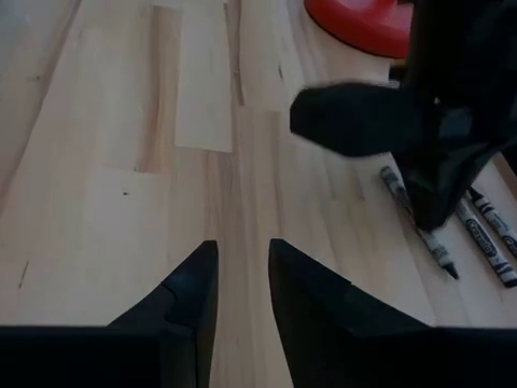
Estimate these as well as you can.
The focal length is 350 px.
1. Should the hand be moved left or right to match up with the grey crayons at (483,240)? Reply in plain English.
Compared with the jaws, the grey crayons at (483,240) are off to the right.
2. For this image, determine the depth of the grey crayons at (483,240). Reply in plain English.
The range from the camera to the grey crayons at (483,240) is 0.243m.
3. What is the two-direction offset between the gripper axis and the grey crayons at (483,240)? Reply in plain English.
Aligning the claw with the grey crayons at (483,240) in the gripper's frame takes 0.181m to the right and 0.059m down.
